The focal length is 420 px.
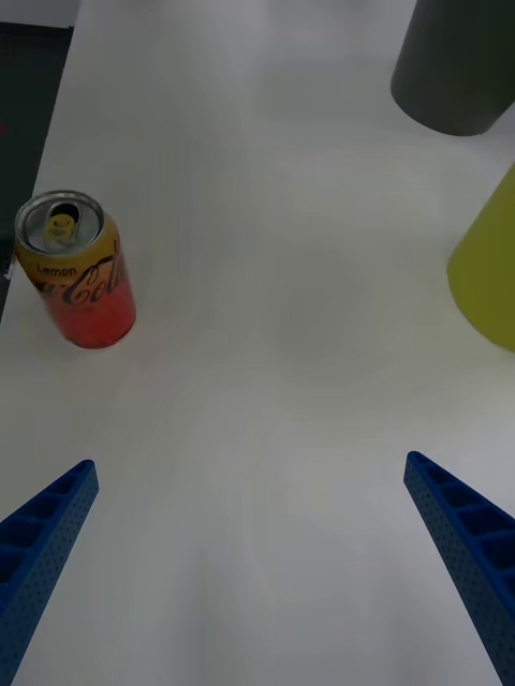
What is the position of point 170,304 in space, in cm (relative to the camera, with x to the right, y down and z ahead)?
(-7.5, -3.7, 38.2)

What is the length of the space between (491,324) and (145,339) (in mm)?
324

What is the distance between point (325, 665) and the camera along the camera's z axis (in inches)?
10.85

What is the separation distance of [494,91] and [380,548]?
1.753 ft

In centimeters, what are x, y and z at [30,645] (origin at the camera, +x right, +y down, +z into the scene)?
(-13.7, 18.5, 25.7)

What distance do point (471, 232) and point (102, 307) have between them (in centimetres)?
35.1

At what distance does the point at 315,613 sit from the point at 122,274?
274 millimetres

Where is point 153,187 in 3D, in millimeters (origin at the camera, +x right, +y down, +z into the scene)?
(-105, -168, 444)

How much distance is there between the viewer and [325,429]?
0.352 m

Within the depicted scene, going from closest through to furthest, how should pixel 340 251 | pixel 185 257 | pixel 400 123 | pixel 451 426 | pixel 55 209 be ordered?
pixel 55 209 → pixel 451 426 → pixel 185 257 → pixel 340 251 → pixel 400 123

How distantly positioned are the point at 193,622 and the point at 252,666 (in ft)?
0.153

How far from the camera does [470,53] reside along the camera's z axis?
471 mm

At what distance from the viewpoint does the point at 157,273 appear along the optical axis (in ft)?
1.296

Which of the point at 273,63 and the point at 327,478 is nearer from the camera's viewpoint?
the point at 327,478

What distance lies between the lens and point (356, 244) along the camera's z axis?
45.2cm

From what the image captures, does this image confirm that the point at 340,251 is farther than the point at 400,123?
No

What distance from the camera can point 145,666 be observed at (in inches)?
10.26

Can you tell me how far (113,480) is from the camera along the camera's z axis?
1.008 ft

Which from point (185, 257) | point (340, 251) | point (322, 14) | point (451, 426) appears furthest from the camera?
point (322, 14)

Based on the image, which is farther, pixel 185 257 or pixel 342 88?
pixel 342 88

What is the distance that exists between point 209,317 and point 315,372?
107 mm

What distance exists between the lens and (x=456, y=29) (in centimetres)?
46.3

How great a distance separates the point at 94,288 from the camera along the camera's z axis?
0.921ft
